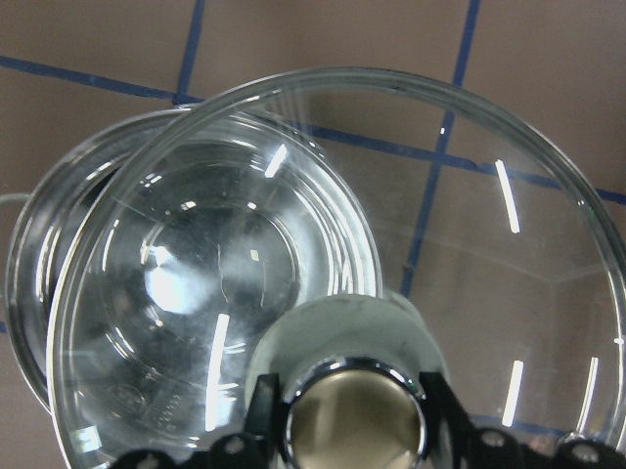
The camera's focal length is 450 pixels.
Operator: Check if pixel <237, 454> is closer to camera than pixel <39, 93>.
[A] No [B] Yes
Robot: [B] Yes
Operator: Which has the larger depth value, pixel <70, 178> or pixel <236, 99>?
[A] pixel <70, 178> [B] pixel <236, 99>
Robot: [A] pixel <70, 178>
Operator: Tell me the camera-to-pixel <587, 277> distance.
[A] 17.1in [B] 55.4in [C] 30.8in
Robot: [A] 17.1in
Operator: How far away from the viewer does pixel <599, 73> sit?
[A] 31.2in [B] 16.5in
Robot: [B] 16.5in
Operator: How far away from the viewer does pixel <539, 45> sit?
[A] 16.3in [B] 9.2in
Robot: [A] 16.3in
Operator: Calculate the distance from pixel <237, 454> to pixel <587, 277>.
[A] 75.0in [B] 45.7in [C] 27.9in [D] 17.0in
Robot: [D] 17.0in
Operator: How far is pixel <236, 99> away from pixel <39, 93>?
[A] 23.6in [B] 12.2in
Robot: [B] 12.2in
